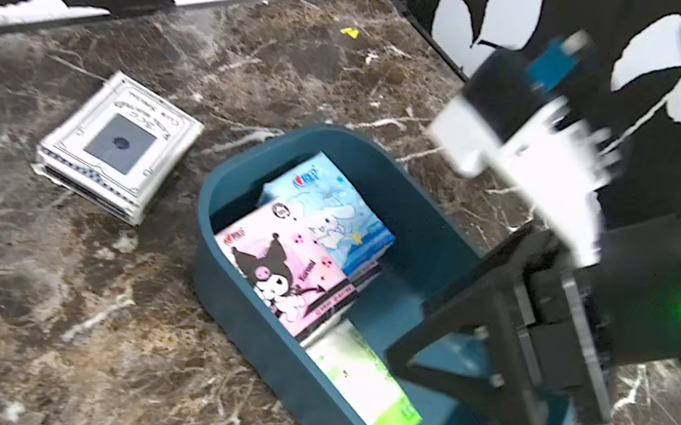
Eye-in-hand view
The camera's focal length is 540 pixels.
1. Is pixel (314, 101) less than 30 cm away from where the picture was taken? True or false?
False
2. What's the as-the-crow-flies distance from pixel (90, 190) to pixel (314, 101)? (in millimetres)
About 231 mm
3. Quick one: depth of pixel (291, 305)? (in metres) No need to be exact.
About 0.29 m
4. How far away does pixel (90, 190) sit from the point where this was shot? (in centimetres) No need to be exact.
About 33 cm
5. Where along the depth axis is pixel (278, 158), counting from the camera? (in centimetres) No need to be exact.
About 35 cm
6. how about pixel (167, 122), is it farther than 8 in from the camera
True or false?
True
